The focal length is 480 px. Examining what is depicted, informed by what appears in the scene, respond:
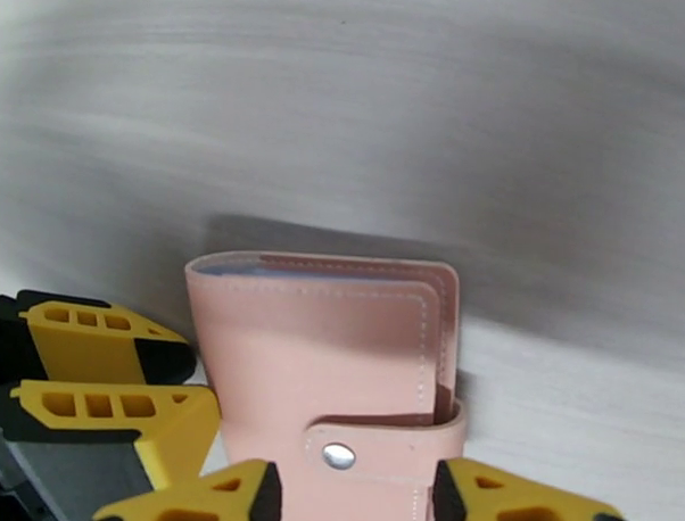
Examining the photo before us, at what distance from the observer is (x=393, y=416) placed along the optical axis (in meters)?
0.126

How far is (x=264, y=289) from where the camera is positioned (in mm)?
125

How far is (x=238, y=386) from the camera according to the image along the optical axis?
137 millimetres

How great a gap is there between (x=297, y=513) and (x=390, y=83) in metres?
0.140

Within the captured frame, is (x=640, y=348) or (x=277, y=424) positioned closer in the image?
(x=640, y=348)

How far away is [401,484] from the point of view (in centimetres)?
13.2

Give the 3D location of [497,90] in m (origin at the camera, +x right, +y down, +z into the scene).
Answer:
(0.037, -0.041, 0.105)

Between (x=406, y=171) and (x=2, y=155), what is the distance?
198 mm

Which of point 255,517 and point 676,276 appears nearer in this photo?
point 255,517

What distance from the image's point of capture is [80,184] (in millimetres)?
167

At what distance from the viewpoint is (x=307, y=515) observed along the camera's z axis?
14.9 cm

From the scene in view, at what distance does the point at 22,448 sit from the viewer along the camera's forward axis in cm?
9.0

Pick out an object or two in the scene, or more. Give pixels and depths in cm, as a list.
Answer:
- card holder (321, 349): 12.5 cm
- table (483, 65): 10.5 cm

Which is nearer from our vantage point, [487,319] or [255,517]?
[255,517]

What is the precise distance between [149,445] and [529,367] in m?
0.104

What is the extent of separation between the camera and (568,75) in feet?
0.321

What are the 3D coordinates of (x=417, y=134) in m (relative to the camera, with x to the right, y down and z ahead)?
(0.018, -0.031, 0.116)

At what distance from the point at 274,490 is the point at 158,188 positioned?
10.6 cm
